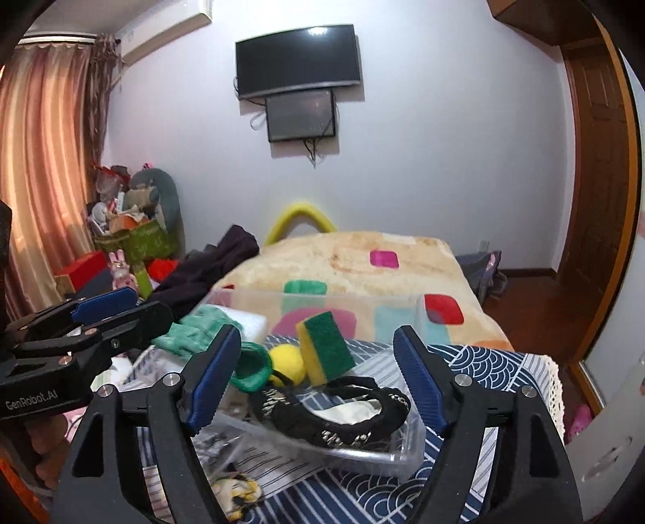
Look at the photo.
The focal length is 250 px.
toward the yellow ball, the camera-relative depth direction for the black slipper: farther
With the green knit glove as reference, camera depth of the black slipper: closer.
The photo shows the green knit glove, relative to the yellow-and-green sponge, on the left.
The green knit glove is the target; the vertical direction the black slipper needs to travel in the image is up.
